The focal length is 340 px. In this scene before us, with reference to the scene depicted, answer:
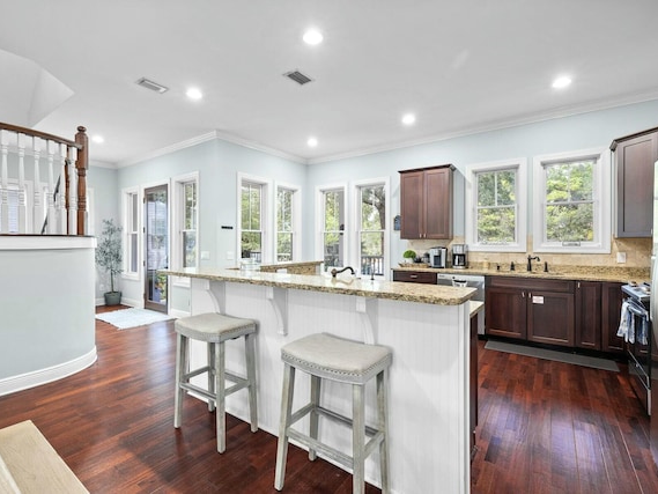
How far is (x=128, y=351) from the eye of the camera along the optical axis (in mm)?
3920

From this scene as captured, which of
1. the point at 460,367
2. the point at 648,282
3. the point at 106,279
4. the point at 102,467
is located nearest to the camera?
the point at 460,367

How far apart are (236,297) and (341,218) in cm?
399

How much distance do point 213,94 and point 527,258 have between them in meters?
4.43

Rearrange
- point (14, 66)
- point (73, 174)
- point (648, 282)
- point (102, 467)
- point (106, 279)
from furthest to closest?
point (106, 279) > point (73, 174) > point (14, 66) > point (648, 282) > point (102, 467)

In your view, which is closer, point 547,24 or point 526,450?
point 526,450

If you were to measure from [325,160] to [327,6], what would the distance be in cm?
412

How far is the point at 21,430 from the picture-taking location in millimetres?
1248

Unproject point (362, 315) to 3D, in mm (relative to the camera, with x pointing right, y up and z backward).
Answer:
(186, -384, -1903)

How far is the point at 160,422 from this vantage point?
7.95 feet

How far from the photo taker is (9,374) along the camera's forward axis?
9.51ft

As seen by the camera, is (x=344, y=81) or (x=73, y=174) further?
(x=73, y=174)

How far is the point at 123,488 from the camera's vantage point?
5.84 ft

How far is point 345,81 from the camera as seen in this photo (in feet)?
11.5

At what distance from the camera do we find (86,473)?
1894mm

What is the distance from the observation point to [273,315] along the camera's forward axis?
7.68 ft

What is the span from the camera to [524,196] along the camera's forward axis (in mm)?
4594

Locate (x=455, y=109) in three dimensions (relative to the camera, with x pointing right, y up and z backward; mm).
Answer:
(1572, 1724, -4257)

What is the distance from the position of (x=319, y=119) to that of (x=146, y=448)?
402cm

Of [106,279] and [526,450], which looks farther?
[106,279]

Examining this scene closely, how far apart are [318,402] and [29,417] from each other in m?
2.26

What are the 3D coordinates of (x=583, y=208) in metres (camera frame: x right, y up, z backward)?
(3.22, 0.48, -4.35)

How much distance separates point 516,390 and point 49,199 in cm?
477
